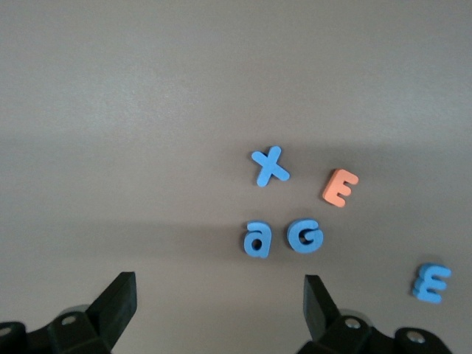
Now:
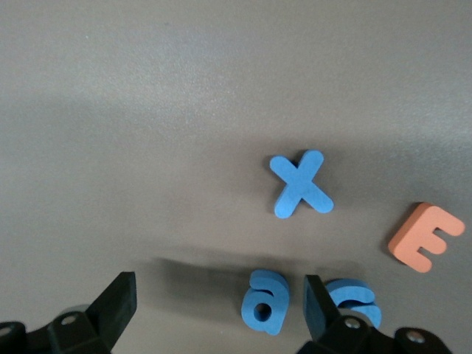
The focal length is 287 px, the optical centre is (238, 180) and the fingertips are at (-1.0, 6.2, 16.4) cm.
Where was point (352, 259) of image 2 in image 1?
[304, 205]
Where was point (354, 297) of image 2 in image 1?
[307, 227]
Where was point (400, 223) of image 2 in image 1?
[326, 181]
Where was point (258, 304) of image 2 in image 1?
[253, 240]
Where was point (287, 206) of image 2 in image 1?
[264, 179]
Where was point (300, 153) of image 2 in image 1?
[268, 148]
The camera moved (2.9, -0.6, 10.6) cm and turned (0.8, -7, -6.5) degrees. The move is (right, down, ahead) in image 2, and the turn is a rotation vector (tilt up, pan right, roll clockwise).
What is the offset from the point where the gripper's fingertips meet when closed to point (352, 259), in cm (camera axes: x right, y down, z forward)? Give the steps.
Same point in image 1: (304, 205)
Lens distortion: small
Corrected for the turn = (304, 205) rotated by (-0.8, 7, 6.5) degrees = (339, 220)
Parallax in y = 220 - 259 = -39 px
Pixels from centre = 220 - 180 = 40 px
Depth = (focal length · move down - pixels from centre · move ahead) / parallax = (287 · (-0.6) - 40 · 10.6) / (-39) = (-172.2 - 424) / (-39) = -596.2 / (-39) = 15.3 cm
Right of the camera ≈ 6.2 cm
Down from the camera ≈ 4.3 cm
Offset = (right, down, depth) - fingertips = (6.2, 4.3, 15.3) - (-1.0, 6.2, 16.4) = (7.2, -1.9, -1.1) cm
Would closing now pinch that exact spot? no
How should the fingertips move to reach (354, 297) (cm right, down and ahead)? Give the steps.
Same point in image 1: (307, 227)
Lens distortion: small
Corrected for the turn = (307, 227) rotated by (-0.8, 7, 6.5) degrees = (339, 243)
Parallax in y = 243 - 297 = -54 px
Pixels from centre = 243 - 180 = 63 px
Depth = (focal length · move down - pixels from centre · move ahead) / parallax = (287 · (-0.6) - 63 · 10.6) / (-54) = (-172.2 - 667.8) / (-54) = -840 / (-54) = 15.6 cm
Right of the camera ≈ 6.4 cm
Down from the camera ≈ 6.5 cm
Offset = (right, down, depth) - fingertips = (6.4, 6.5, 15.6) - (-1.0, 6.2, 16.4) = (7.4, 0.3, -0.8) cm
Would closing now pinch that exact spot? no
